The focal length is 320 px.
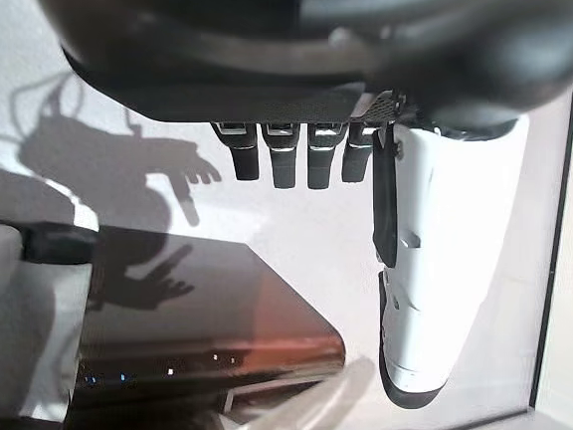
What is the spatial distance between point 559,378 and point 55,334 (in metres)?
1.743

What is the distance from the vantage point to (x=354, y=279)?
842mm

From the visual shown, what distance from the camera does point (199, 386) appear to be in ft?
0.982

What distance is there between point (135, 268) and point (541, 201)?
5.166ft

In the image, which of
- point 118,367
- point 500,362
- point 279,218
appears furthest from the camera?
point 500,362

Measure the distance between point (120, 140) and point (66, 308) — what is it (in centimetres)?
28.3

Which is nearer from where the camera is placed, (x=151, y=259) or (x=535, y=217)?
(x=151, y=259)

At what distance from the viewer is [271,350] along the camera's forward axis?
1.130ft

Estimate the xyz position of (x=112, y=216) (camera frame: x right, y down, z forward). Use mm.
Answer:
(-294, 3, 564)

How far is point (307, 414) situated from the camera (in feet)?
2.580

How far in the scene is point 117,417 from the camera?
0.277 metres

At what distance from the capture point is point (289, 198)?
737 millimetres

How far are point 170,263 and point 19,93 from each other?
1.118ft

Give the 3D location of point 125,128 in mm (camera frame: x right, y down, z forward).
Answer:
(-276, -148, 568)

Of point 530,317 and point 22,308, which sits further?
point 530,317

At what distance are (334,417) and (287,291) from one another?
1.763 feet

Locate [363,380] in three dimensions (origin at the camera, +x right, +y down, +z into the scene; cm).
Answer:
(21.1, 45.5, 87.6)

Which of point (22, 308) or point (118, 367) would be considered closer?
point (118, 367)

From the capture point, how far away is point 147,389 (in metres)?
0.274

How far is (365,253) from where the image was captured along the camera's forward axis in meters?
0.857

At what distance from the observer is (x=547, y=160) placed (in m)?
1.328

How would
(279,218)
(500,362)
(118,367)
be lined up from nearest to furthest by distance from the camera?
(118,367)
(279,218)
(500,362)

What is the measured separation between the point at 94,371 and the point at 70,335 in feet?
1.147
